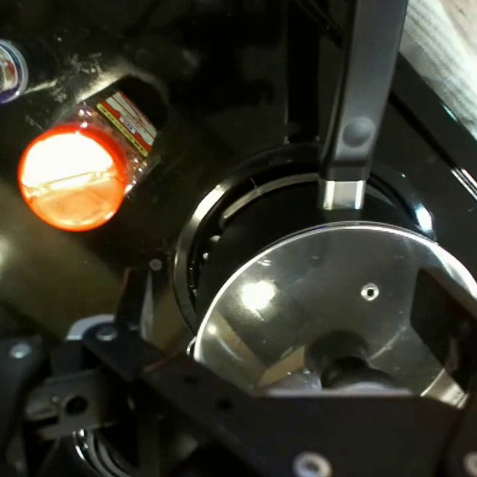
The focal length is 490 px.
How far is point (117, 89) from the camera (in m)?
0.371
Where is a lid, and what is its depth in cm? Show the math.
Location: (72, 171)
Opposite edges: (19, 167), (125, 188)
Apparent span = √((125 - 19)² + (188 - 167)²) = 108 px
True span ≈ 5.5 cm
Distance = focal length · true span / apparent span = 490 · 5.5 / 108 = 25.0 cm
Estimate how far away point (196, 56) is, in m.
0.369
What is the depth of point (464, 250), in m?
0.427
